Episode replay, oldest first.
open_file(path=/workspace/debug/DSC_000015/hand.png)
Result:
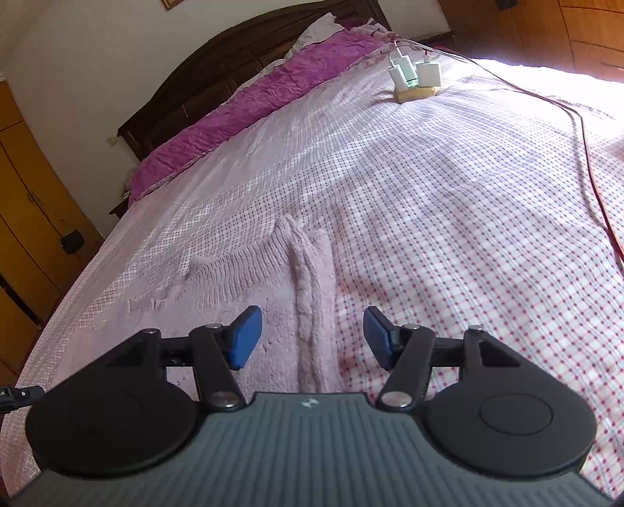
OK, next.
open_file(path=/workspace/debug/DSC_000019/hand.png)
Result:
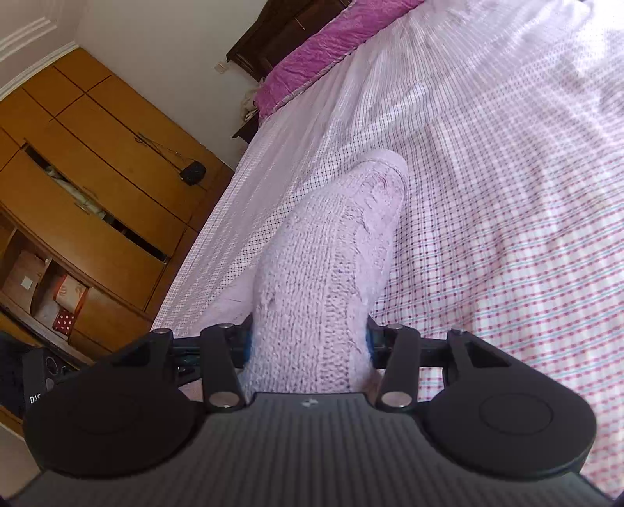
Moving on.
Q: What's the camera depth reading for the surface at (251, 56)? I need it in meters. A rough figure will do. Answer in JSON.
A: {"answer_m": 1.8}
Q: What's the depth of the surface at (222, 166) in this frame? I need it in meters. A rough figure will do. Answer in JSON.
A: {"answer_m": 2.7}
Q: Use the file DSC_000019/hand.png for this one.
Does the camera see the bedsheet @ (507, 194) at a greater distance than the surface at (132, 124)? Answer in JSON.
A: {"answer": false}
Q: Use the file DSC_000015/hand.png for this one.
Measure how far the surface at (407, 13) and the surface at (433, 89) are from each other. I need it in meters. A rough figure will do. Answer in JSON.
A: {"answer_m": 1.7}
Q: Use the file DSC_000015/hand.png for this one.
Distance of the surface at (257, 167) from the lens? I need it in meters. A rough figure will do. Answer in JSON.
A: {"answer_m": 0.6}
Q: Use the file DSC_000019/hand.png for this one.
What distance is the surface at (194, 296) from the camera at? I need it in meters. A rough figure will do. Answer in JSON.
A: {"answer_m": 0.6}
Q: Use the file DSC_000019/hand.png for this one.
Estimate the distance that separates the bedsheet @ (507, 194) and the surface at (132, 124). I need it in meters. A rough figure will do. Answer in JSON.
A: {"answer_m": 2.7}
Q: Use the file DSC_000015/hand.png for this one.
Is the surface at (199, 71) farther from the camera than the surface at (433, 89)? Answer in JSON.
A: {"answer": true}
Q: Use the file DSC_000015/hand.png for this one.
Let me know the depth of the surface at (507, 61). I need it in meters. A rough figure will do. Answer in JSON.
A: {"answer_m": 1.2}
